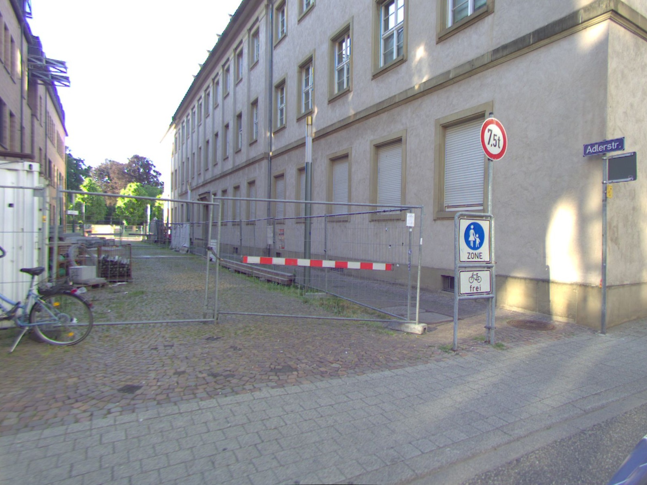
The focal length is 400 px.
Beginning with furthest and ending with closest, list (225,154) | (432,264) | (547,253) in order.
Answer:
(225,154)
(432,264)
(547,253)

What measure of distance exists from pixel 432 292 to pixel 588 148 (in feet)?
15.3

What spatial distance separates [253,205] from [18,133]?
1396 cm

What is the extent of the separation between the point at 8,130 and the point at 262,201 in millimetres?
13321

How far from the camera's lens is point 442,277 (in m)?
9.65

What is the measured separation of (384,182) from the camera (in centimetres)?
1198

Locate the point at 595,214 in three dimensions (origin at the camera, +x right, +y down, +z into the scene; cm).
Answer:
(452, -45, 657)

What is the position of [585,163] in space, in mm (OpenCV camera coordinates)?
(4469, -1297, 6723)

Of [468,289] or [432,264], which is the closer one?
[468,289]

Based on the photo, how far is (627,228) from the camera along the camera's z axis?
267 inches

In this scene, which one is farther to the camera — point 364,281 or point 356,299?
point 364,281

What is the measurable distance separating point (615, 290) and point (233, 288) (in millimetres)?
8013

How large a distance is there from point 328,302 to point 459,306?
2.75m

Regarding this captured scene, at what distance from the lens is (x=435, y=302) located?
8.82 metres

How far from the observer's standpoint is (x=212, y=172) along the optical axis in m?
29.6

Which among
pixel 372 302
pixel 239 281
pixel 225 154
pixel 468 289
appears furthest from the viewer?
pixel 225 154

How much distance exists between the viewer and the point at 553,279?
722 centimetres

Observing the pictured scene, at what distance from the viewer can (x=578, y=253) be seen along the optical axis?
6.86 m

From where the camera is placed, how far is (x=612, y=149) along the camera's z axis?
249 inches

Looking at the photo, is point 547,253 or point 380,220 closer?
point 547,253

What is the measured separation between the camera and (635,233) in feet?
22.7

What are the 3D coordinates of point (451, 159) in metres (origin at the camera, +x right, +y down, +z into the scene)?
(3.10, -1.94, 9.63)

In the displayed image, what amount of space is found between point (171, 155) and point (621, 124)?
1954 inches
